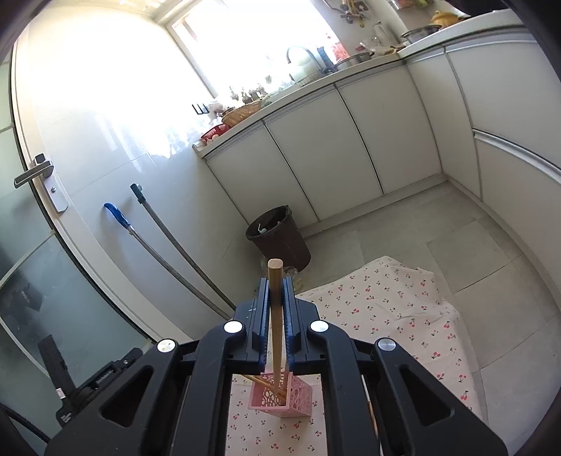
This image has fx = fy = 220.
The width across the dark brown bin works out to 21.1 cm.
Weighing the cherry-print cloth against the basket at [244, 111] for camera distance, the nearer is the cherry-print cloth.
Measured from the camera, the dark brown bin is 101.1 cm away.
